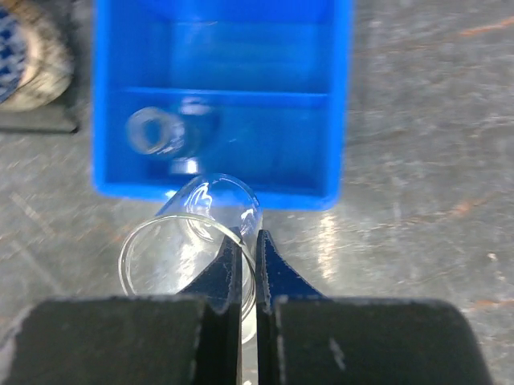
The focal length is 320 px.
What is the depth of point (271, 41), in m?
0.309
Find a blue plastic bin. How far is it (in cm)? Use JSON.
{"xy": [267, 62], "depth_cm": 31.1}
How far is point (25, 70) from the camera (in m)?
0.292
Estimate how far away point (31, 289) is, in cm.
36.4
